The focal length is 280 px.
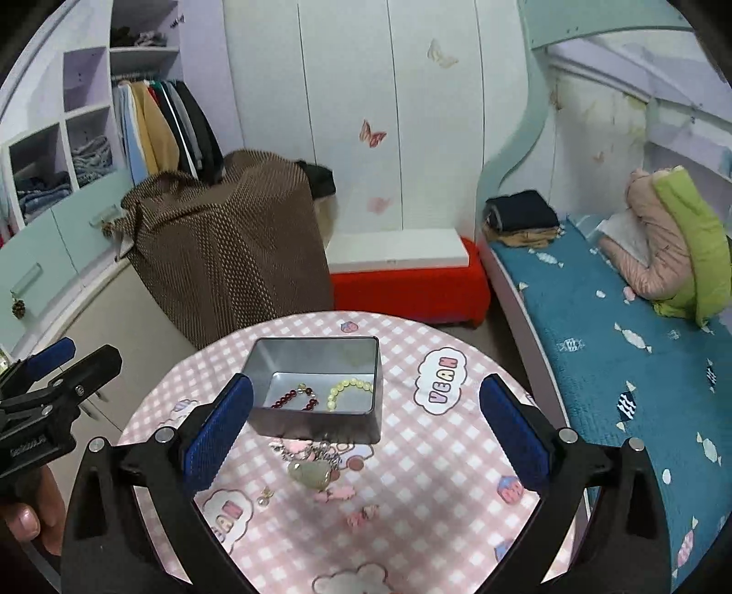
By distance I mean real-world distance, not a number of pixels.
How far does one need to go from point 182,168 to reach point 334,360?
1.082 meters

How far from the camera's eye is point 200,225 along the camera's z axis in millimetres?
617

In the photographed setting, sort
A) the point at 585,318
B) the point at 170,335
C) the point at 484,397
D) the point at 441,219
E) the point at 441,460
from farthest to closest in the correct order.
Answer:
1. the point at 441,219
2. the point at 170,335
3. the point at 585,318
4. the point at 441,460
5. the point at 484,397

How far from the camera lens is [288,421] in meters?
0.246

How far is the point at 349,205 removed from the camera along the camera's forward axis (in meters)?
1.337

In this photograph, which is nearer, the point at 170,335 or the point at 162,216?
the point at 162,216

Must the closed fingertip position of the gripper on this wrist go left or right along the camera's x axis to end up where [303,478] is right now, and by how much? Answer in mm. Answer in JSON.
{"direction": "left", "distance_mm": 62}

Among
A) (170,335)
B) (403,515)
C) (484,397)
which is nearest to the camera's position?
(484,397)

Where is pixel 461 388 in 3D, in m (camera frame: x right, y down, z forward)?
(0.110, 0.105, 0.300)

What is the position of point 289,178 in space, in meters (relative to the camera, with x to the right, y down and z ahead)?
(-0.257, -0.398, 0.868)

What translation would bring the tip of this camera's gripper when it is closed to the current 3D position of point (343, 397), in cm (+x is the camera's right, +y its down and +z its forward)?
(-2.7, 7.8, 17.9)

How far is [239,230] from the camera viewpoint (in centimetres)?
63.6

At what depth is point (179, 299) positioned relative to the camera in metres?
0.812

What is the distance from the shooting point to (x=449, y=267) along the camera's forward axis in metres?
1.141

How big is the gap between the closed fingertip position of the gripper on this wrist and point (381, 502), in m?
0.173

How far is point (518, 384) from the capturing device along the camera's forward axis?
29.0 cm

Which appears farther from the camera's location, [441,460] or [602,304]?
[602,304]

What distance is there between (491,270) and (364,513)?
3.720 feet

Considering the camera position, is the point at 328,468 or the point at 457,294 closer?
the point at 328,468

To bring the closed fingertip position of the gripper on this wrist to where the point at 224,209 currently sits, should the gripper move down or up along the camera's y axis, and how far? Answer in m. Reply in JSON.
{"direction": "up", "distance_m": 0.249}

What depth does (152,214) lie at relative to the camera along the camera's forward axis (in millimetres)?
657

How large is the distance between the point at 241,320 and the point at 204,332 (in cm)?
28.7

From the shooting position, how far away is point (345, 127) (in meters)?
1.105

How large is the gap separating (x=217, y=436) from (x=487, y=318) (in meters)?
1.424

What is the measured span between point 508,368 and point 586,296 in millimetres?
463

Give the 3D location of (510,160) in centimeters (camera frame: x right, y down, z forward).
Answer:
(67.9, -64.1, 108.6)

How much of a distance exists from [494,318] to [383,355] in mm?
1149
